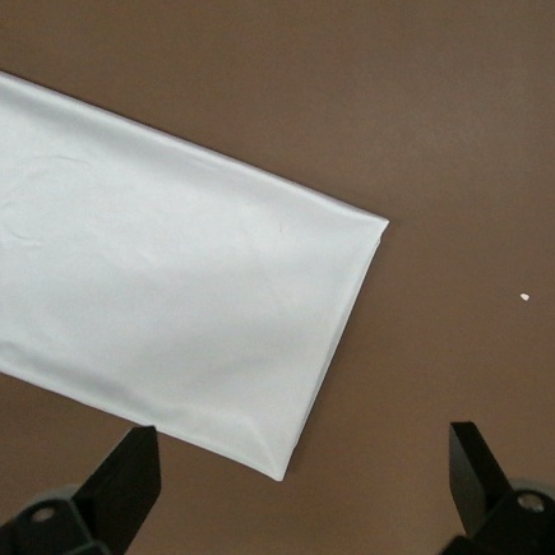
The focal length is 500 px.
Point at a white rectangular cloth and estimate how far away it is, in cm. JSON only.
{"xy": [121, 267], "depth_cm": 59.8}
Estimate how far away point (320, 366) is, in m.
0.604
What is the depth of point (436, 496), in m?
0.626
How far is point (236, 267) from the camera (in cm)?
59.4
